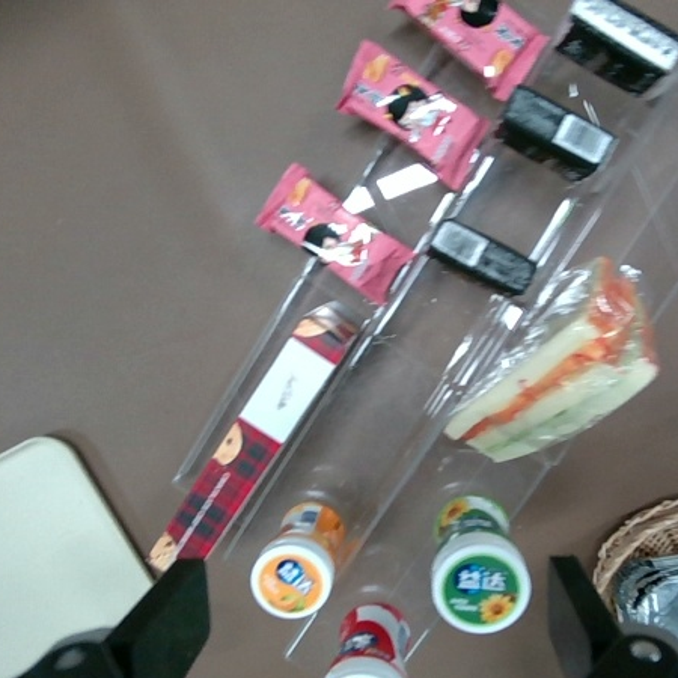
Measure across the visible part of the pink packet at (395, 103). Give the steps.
Actual span: about 11.7 cm
Edge pixels: (350, 72), (474, 158)
Span in the image = sqrt((474 - 350)^2 + (158 - 72)^2) = 151 px
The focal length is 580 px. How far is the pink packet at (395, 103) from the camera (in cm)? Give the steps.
Distance = focal length * actual span / span in the image = 580 * 11.7 / 151 = 44.9 cm
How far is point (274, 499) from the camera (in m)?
0.558
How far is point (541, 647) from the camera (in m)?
0.579
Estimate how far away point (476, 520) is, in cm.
36.5
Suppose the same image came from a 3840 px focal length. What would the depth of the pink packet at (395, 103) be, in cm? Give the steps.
Distance = focal length * actual span / span in the image = 3840 * 11.7 / 151 = 297.5 cm
